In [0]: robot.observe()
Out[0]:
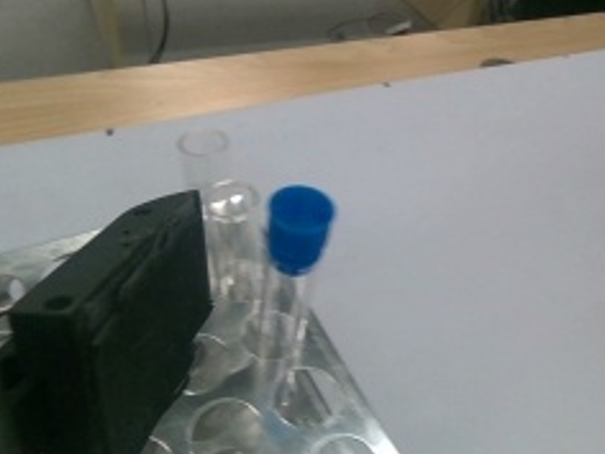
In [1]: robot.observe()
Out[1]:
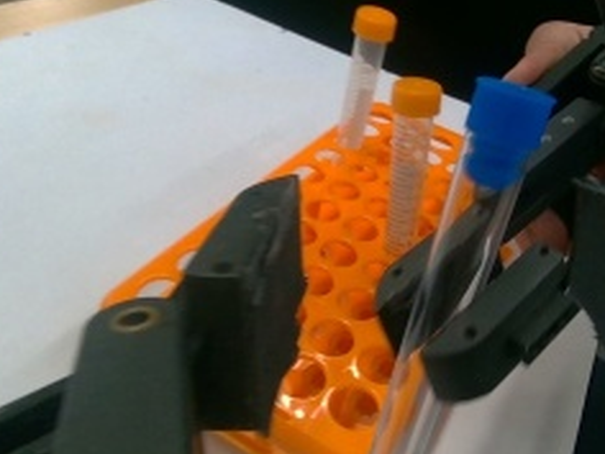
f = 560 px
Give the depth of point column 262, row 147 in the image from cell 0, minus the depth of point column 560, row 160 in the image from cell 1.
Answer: 21.2 cm
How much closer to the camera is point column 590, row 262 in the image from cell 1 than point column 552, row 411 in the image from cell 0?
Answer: 15.1 cm
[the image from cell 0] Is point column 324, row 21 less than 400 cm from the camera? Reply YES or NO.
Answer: YES
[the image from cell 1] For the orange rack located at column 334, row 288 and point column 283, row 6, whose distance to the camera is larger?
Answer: point column 283, row 6
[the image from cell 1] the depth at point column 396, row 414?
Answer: about 12.4 cm
